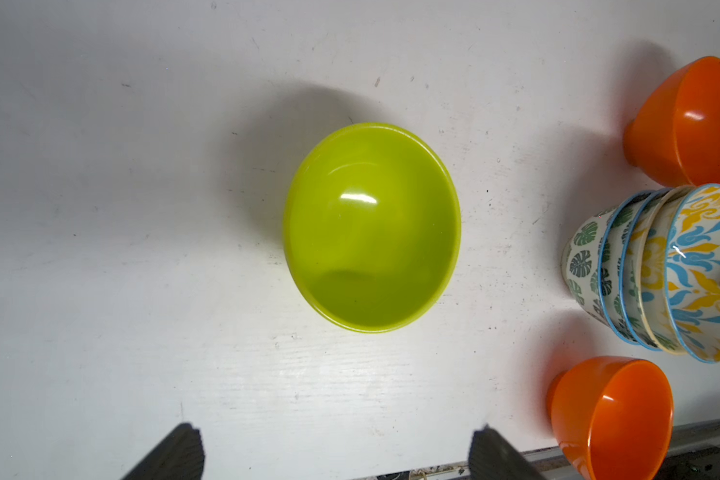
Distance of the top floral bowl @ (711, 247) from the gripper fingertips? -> 35.4 centimetres away.
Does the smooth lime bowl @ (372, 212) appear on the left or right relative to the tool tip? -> Right!
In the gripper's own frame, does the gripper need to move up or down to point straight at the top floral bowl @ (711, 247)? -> The gripper should go down.
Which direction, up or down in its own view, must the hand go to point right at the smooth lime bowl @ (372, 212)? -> Shift up.
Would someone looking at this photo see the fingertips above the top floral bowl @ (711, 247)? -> No.
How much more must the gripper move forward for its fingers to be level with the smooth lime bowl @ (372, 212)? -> Something like 15.5 centimetres.
